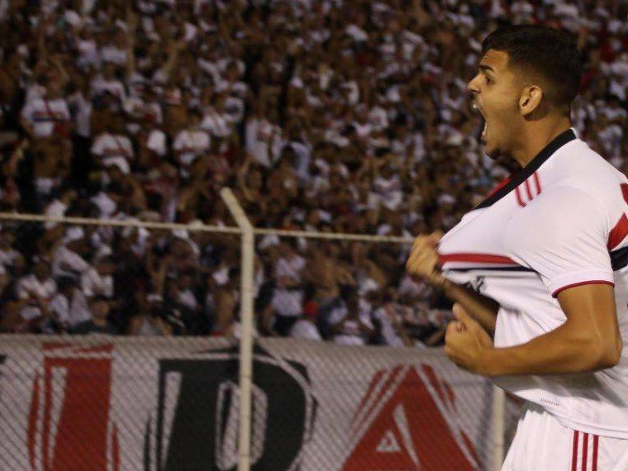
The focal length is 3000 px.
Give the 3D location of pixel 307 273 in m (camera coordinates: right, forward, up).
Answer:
(-0.05, 22.75, -0.29)

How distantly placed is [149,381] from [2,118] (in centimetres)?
795

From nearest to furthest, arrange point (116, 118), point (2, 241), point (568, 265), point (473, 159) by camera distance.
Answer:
point (568, 265), point (2, 241), point (116, 118), point (473, 159)

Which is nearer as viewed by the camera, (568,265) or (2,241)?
(568,265)

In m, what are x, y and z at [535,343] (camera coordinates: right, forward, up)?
(0.51, 6.89, -0.25)

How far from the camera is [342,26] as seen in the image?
131ft

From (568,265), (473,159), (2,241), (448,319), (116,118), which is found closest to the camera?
(568,265)

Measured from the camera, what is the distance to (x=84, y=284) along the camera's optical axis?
20.9m

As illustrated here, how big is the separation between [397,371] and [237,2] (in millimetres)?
14748

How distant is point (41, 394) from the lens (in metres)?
20.6

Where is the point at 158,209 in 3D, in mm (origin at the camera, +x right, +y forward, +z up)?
(-1460, 28137, 244)

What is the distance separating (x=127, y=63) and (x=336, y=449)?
10.8 meters

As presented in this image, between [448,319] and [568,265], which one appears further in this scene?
[448,319]

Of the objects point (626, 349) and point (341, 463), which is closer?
point (626, 349)

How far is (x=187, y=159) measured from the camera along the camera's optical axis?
30674mm

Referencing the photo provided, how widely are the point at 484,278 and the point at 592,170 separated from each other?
1.41ft

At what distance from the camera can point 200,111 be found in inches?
1278

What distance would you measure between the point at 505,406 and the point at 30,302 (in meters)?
5.05

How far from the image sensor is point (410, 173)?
1362 inches

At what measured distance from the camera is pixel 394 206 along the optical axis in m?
32.6

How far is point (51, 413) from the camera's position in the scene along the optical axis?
20637 mm

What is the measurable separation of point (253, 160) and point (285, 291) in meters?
8.35

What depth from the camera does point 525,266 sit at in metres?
6.98
